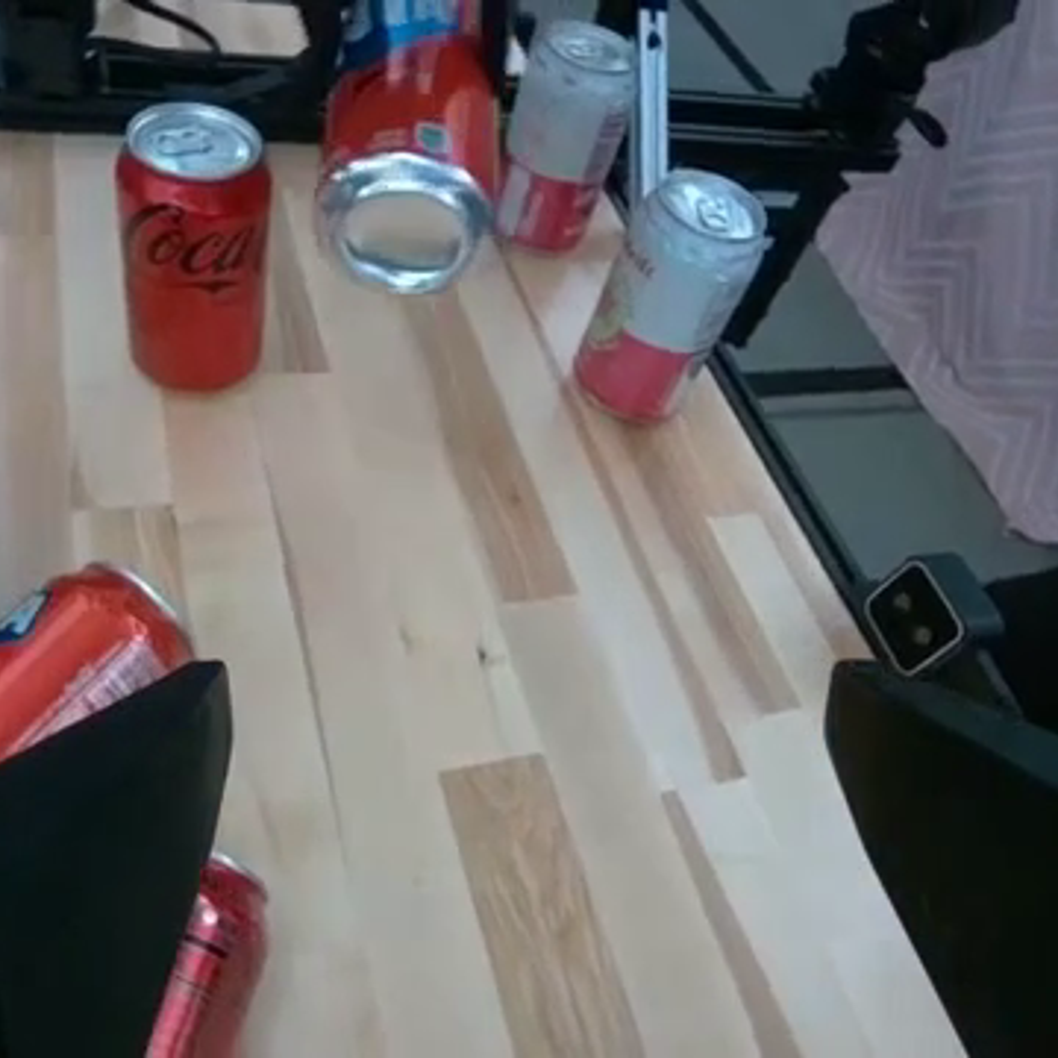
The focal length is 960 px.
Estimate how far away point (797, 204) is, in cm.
82.5
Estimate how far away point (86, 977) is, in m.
0.07
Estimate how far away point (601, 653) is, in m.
0.43
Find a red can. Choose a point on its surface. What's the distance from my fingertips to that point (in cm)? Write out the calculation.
Where the fingertips would meet: pixel (531, 704), depth ≈ 11.0 cm
Red can: pixel (412, 116), depth ≈ 33.8 cm
Ahead = object depth - fingertip depth = 33.8 - 11.0 = 22.8 cm
Right of the fingertips ≈ -2.1 cm
Down from the fingertips ≈ -17.0 cm
Total distance = √(ahead² + right² + down²) = √(22.8² + (-2.1)² + (-17.0)²) = 28.5 cm
